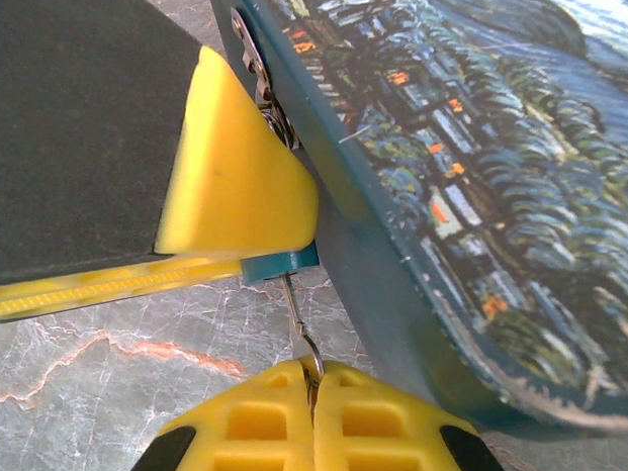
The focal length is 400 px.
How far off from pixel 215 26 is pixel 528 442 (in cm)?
26.3

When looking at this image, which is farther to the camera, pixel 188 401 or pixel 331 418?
pixel 188 401

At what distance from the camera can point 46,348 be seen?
18.3 cm

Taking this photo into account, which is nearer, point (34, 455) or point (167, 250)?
point (167, 250)

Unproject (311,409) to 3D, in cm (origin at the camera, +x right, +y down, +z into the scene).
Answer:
(0.0, 3.1, 7.0)

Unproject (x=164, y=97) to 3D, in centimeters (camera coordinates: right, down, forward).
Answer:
(-2.3, -2.1, 6.0)

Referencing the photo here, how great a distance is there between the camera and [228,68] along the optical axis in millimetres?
67

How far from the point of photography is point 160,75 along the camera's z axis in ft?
0.200

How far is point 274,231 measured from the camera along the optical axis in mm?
76

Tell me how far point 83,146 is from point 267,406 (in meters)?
0.052

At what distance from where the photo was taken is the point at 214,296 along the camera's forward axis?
16.9 centimetres

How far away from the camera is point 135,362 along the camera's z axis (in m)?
0.167

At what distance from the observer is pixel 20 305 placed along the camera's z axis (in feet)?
0.234

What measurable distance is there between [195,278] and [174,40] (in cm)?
5.1

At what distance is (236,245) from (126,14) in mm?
39

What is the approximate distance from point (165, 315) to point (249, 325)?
0.041 meters

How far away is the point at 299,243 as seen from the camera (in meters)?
0.083

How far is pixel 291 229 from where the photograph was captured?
3.16 inches

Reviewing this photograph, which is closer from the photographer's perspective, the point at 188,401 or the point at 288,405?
the point at 288,405

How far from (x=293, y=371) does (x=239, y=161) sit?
0.046 metres

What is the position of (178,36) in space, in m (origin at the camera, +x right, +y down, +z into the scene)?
(-0.022, -0.032, 0.064)

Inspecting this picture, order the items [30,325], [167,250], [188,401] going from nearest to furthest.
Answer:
1. [167,250]
2. [188,401]
3. [30,325]

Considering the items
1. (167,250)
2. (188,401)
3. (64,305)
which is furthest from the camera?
(188,401)
